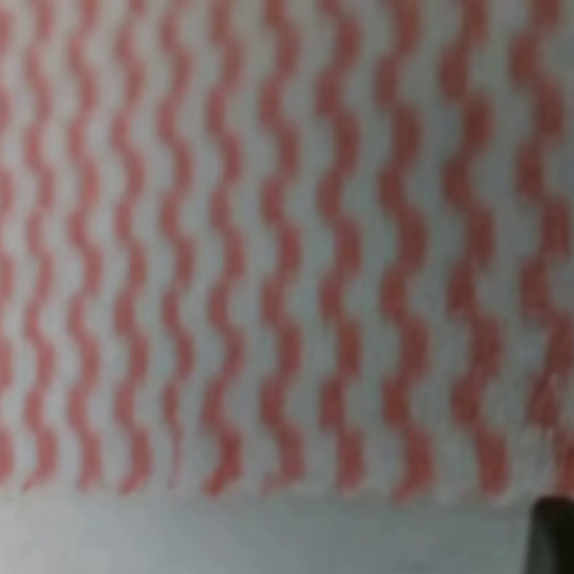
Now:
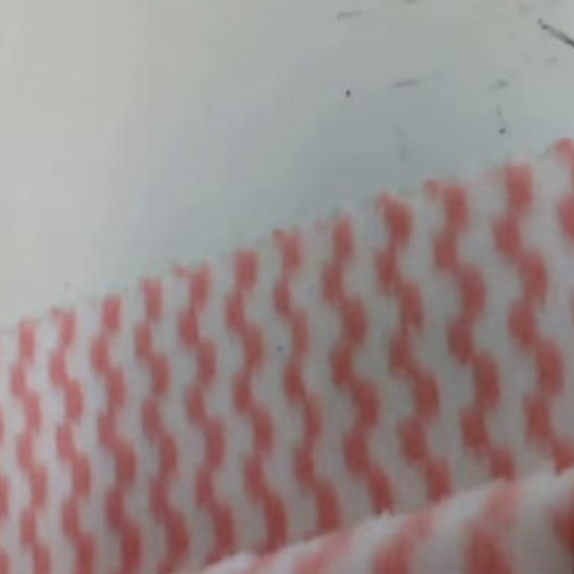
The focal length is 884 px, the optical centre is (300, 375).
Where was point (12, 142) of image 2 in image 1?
out of view
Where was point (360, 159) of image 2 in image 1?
out of view
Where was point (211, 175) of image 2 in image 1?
out of view
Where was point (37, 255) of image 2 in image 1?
out of view
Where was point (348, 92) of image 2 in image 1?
out of view
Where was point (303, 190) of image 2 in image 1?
out of view
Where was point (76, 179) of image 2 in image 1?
out of view
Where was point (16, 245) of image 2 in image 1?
out of view
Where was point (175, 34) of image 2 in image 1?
out of view
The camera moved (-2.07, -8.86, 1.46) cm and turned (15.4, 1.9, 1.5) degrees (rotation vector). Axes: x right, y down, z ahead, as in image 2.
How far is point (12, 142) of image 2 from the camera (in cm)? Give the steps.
In image 1: out of view, so can't triangulate
Depth ≈ 28.7 cm
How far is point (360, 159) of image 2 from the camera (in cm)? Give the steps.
In image 1: out of view, so can't triangulate
Depth ≈ 23.0 cm
